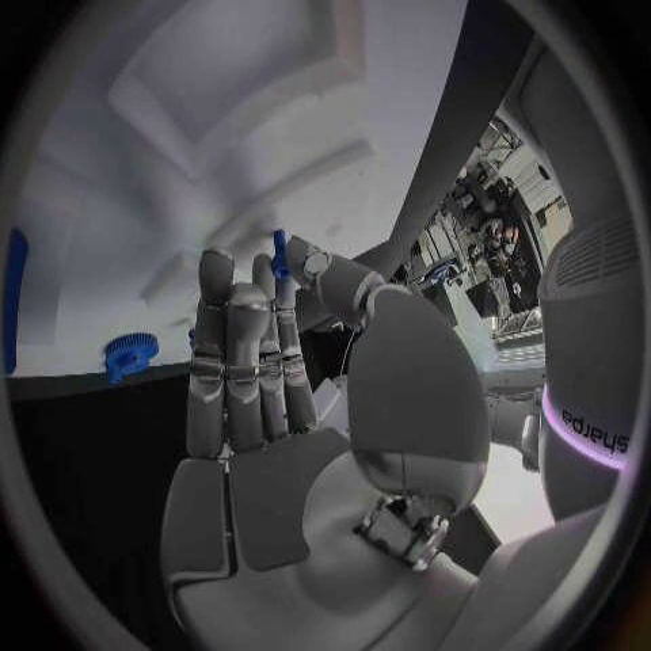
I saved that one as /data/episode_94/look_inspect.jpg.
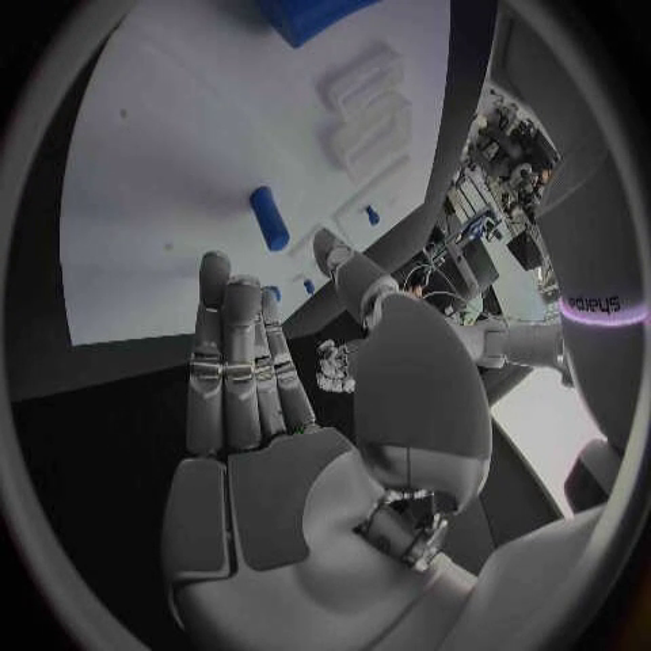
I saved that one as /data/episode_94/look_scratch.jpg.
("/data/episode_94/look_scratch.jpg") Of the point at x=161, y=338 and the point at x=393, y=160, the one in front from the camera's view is the point at x=393, y=160.
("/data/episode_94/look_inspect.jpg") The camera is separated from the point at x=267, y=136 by 6.0 cm.
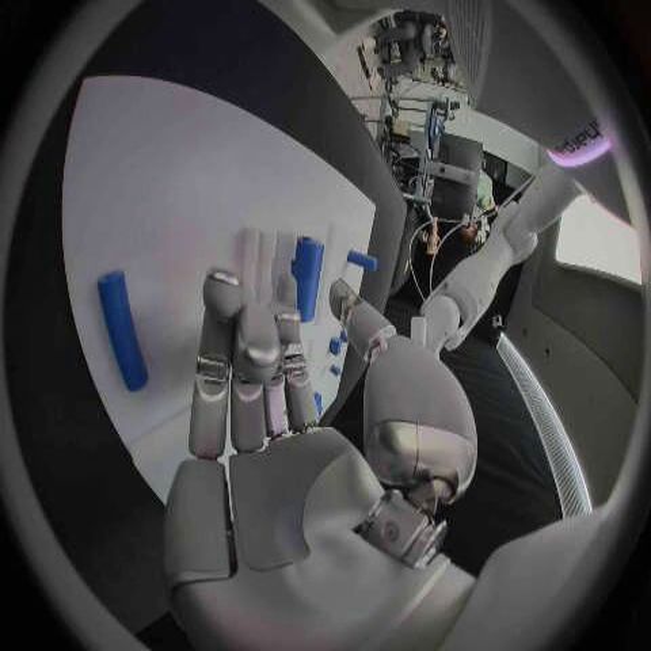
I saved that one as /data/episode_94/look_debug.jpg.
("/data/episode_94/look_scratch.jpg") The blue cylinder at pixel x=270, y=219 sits 11.0 cm from the camera.
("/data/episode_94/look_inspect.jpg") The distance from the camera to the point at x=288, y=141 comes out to 6.7 cm.
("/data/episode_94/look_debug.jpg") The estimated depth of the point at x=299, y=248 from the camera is 14.3 cm.
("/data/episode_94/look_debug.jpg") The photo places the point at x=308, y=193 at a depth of 15.5 cm.
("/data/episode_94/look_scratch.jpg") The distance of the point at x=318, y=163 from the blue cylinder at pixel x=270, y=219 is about 6.4 cm.
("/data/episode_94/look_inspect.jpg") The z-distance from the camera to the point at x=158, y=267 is 8.6 cm.
